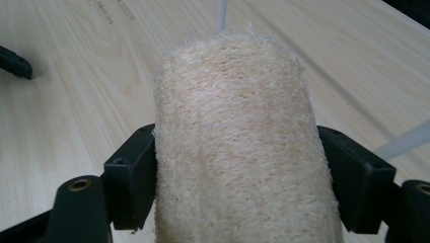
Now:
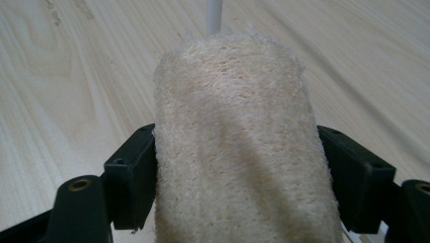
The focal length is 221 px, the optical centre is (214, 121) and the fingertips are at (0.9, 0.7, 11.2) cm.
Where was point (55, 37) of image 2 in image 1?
[109, 32]
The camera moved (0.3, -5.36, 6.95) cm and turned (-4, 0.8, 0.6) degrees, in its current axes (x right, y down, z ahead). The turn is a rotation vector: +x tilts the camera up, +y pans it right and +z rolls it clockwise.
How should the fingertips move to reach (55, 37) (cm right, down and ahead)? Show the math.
Same point in image 1: (109, 32)
Lens distortion: small
Corrected for the turn = (109, 32) rotated by (4, -0.8, -0.6) degrees = (101, 14)
Parallax in x = 101 − 55 = 46 px
Pixels from centre = 101 − 214 = -113 px
Depth = (focal length × move right − pixels from centre × move ahead) / parallax = (221 × 0.3 − (-113) × 6.95) / 46 = (66.3 − (-785.35)) / 46 = 851.65 / 46 = 18.5 cm
Right of the camera ≈ -13.5 cm
Down from the camera ≈ -7.1 cm
From the fingertips = (right, down, depth) − fingertips = (-13.5, -7.1, 18.5) − (0.9, 0.7, 11.2) = (-14.4, -7.8, 7.3) cm
Between the fingers? no
